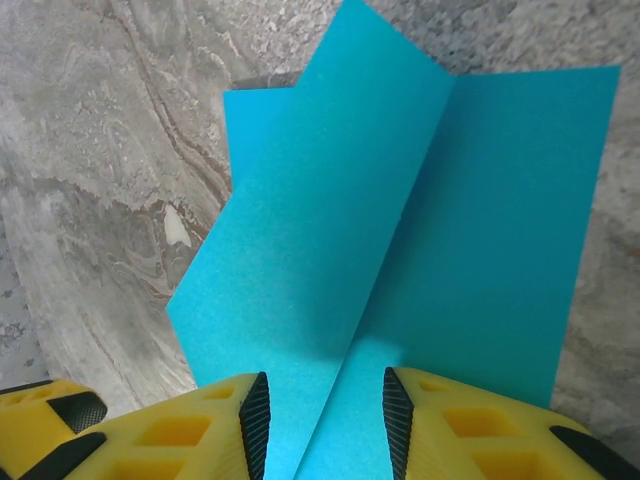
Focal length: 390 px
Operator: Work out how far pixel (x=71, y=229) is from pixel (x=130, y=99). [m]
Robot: 0.163 metres
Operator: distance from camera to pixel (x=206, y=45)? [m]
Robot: 0.117 metres
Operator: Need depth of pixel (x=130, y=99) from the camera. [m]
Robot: 0.162 metres
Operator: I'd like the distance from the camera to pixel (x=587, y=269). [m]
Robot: 0.062 metres
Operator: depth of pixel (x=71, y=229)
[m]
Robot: 0.280 metres
